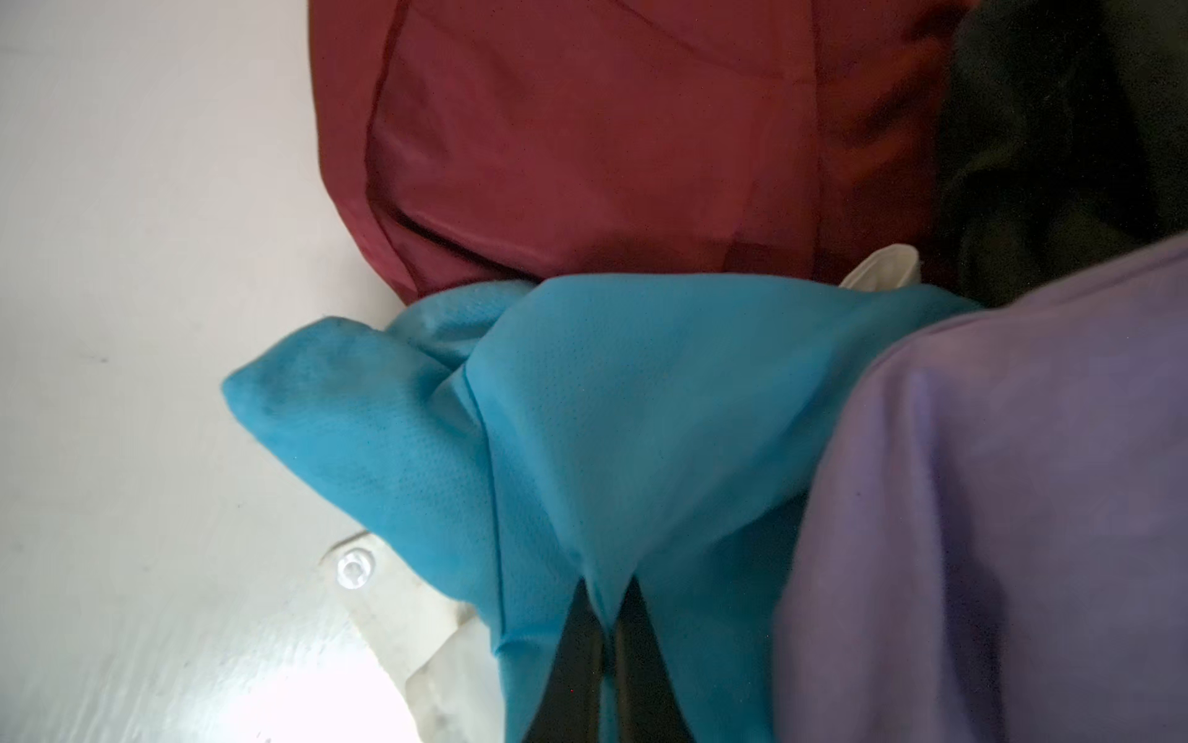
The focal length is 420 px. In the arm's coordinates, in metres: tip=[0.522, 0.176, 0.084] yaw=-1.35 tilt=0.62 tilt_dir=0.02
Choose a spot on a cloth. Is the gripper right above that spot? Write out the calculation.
Cloth: at (1062, 140)
Going straight down, the gripper lands at: (576, 538)
Gap right in the picture ≈ 0.147 m
Gap up in the picture ≈ 0.120 m
Picture right, in the arm's axes = (cos(yaw), sin(yaw)) = (cos(-1.35), sin(-1.35)) = (0.219, -0.976)
Picture up, in the arm's axes = (-sin(yaw), cos(yaw)) = (0.976, 0.219)
Move = gap right × picture right + gap up × picture up = 0.147 × (0.219, -0.976) + 0.120 × (0.976, 0.219) = (0.149, -0.117) m
New position = tip + move = (0.522, 0.176) + (0.149, -0.117) = (0.671, 0.059) m
Distance to move = √(0.149² + (-0.117)²) = 0.189 m
Lined up (within 0.02 m)? 0.189 ≥ 0.02, so no
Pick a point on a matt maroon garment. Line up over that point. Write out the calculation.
Matt maroon garment: at (538, 140)
Going straight down, the gripper lands at: (576, 538)
Gap right in the picture ≈ -0.016 m
Gap up in the picture ≈ 0.127 m
Picture right, in the arm's axes = (cos(yaw), sin(yaw)) = (cos(-1.35), sin(-1.35)) = (0.219, -0.976)
Picture up, in the arm's axes = (-sin(yaw), cos(yaw)) = (0.976, 0.219)
Move = gap right × picture right + gap up × picture up = -0.016 × (0.219, -0.976) + 0.127 × (0.976, 0.219) = (0.120, 0.043) m
New position = tip + move = (0.522, 0.176) + (0.120, 0.043) = (0.642, 0.219) m
Distance to move = √(0.120² + 0.043²) = 0.127 m
Already lined up (within 0.02 m)? 0.127 ≥ 0.02, so no
